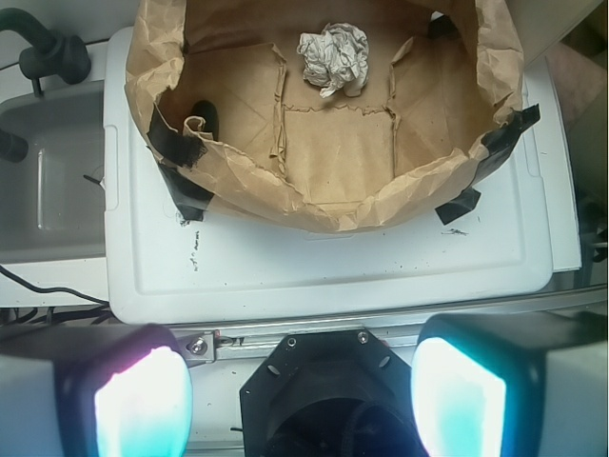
Can you see a white paper?
Answer: Yes
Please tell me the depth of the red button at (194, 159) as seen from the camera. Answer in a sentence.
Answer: I can't see the red button here.
how about the white plastic lid at (315, 261), is it farther than 0.12 m from the camera
Answer: Yes
how far away is the brown paper bag at (333, 204) from the camera in this shot
Answer in a sentence.
Answer: The brown paper bag at (333, 204) appears at a camera distance of 0.284 m.
